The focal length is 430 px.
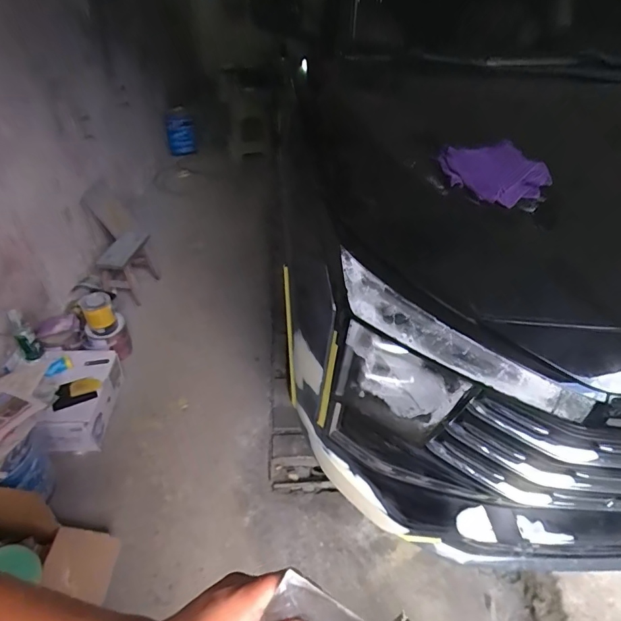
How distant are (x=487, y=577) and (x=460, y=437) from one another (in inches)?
37.17

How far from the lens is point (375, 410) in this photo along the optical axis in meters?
0.915

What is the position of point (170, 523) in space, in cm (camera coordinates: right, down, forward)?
(-41.3, 62.8, 125.5)

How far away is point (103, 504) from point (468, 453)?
3.651 feet

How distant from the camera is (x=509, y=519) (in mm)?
867

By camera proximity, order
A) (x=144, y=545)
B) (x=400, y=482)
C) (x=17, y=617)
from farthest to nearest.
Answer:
(x=144, y=545)
(x=400, y=482)
(x=17, y=617)

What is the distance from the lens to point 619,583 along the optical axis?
1244 mm

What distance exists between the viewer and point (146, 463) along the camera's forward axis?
1505mm

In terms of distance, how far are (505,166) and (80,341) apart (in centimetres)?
161.5

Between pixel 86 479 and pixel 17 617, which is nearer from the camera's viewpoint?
pixel 17 617

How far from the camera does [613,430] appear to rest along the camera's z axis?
66.5 centimetres

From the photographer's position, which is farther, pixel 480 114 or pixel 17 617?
pixel 480 114

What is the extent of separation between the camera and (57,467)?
59.60 inches

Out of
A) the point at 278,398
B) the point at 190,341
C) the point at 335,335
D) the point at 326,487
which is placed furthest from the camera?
the point at 190,341

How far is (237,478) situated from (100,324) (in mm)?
790

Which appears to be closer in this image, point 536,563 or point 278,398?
point 536,563

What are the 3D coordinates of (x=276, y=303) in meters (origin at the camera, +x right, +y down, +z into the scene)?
(-0.164, -0.034, 2.044)

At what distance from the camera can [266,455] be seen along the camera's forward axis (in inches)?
60.46

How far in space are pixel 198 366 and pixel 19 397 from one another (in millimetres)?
777

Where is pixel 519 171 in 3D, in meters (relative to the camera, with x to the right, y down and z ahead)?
(0.394, -0.261, 0.803)

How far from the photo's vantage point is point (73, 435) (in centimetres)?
137.1

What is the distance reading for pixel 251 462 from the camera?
151.6 centimetres

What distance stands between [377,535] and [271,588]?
1.256 meters
